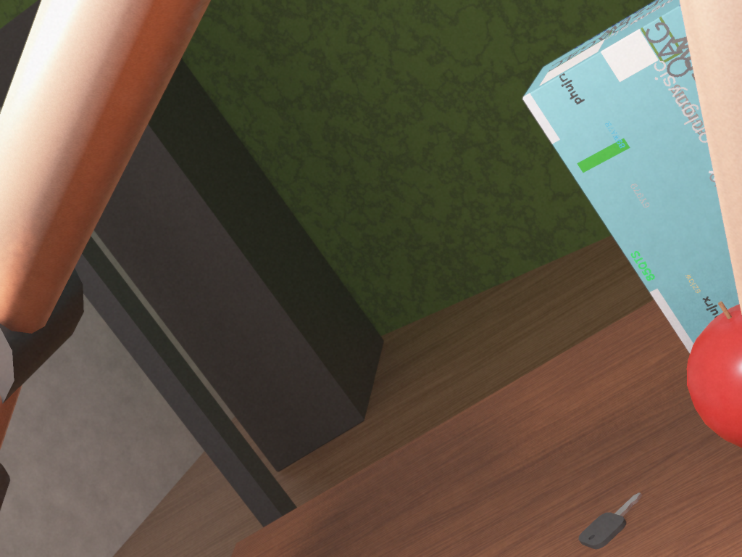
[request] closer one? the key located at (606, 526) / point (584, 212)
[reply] The key located at (606, 526)
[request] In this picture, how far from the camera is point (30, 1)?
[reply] 409.0 cm
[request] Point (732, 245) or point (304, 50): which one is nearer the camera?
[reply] Point (732, 245)
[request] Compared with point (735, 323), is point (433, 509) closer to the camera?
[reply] No
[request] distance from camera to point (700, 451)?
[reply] 76.6 cm
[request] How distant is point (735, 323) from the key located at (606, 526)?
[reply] 14.4 cm
